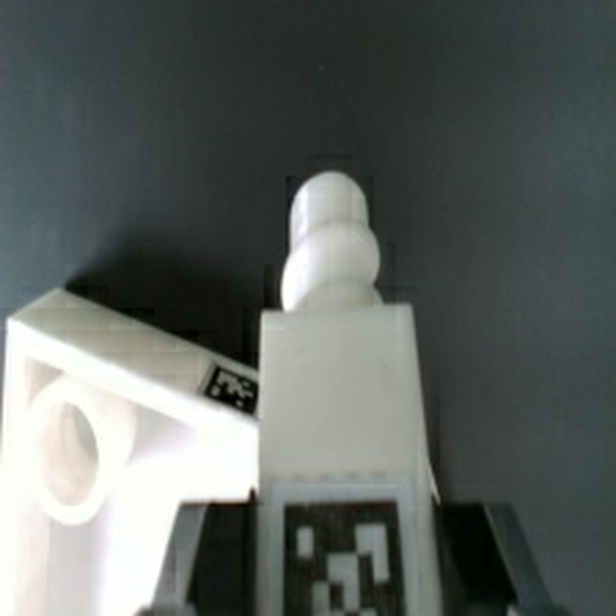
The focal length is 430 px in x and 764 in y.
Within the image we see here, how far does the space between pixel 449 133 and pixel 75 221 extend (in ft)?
0.511

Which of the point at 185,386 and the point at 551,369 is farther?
the point at 551,369

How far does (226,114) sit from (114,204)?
52 millimetres

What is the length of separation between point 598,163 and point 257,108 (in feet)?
0.450

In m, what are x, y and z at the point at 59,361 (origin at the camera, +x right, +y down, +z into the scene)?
(-0.095, 0.012, 0.164)

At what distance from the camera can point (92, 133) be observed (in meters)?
0.178

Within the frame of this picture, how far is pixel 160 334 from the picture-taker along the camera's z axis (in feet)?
0.614

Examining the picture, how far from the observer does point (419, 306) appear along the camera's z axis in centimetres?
18.4

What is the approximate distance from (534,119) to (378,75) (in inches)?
2.47

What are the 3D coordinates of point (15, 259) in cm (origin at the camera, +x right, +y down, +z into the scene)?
(-12.7, -1.0, 18.7)

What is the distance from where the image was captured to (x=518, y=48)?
6.67 inches

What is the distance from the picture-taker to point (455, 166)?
0.577ft

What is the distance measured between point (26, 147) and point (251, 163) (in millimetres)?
93

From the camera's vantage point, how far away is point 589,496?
0.634ft

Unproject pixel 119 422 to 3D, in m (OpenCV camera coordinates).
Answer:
(-0.080, 0.028, 0.182)

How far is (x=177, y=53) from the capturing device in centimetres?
17.3

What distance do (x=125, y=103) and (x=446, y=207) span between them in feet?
0.435

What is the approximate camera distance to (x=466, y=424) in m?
0.190

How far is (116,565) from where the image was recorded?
20.4 centimetres
